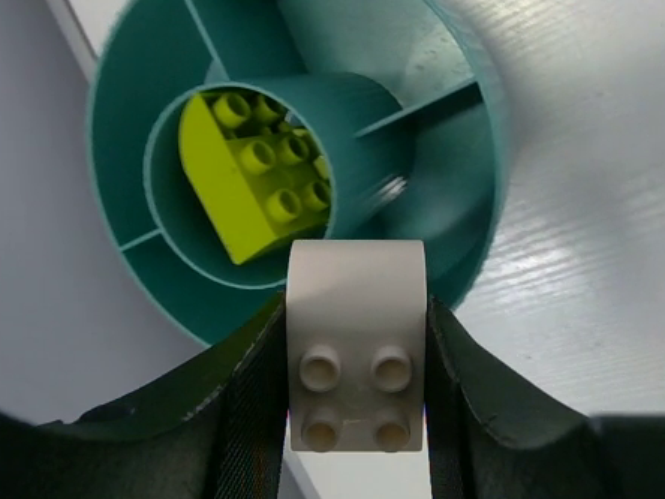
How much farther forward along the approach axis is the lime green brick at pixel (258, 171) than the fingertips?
3.9 cm
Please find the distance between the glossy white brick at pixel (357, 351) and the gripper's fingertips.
2.0 cm
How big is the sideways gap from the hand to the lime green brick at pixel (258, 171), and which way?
left 3.0 cm
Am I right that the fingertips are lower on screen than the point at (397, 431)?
no
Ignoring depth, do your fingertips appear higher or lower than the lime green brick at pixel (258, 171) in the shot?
lower
